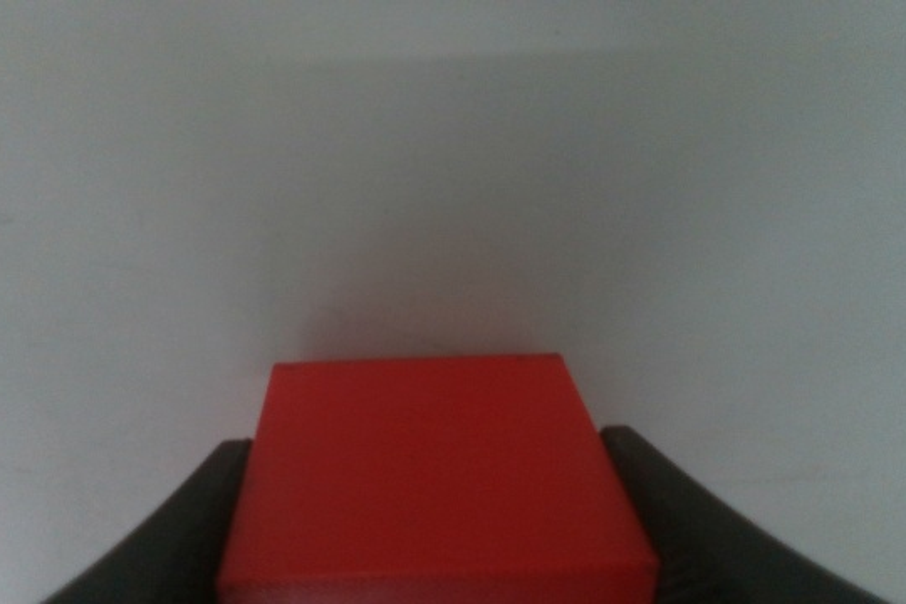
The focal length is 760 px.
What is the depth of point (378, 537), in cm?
9.3
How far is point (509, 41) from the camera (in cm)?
12.6
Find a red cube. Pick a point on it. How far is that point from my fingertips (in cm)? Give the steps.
Where the fingertips would meet: pixel (434, 500), depth ~ 11.9 cm
Red cube: pixel (433, 494), depth ~ 10.1 cm
Forward = object depth - fingertip depth = 10.1 - 11.9 = -1.8 cm
Right of the fingertips ~ -0.1 cm
Down from the fingertips ~ -0.6 cm
Distance = sqrt(forward**2 + right**2 + down**2) = sqrt((-1.8)**2 + (-0.1)**2 + (-0.6)**2) = 1.9 cm
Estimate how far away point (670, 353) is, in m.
0.15
